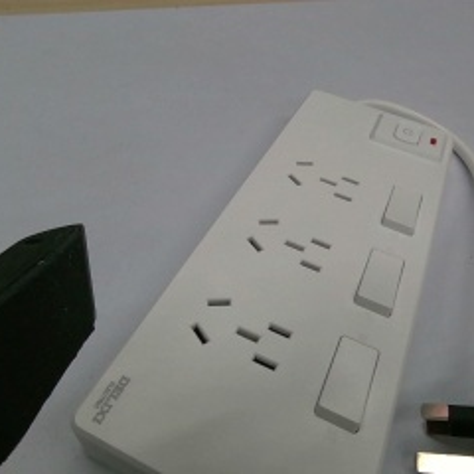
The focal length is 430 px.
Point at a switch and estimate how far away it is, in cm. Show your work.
Location: (344, 394)
Edges: (335, 424), (363, 345)
Size in pixels = √((363 − 335)² + (424 − 345)²) = 84 px
Physical size ≈ 2.8 cm
Depth = focal length × physical size / size in pixels = 430 × 2.8 / 84 = 14.3 cm
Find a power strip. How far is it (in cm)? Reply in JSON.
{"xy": [247, 386], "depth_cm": 13.4}
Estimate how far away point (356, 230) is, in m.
0.18
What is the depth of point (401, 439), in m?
0.15
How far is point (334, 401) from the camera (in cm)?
13.3
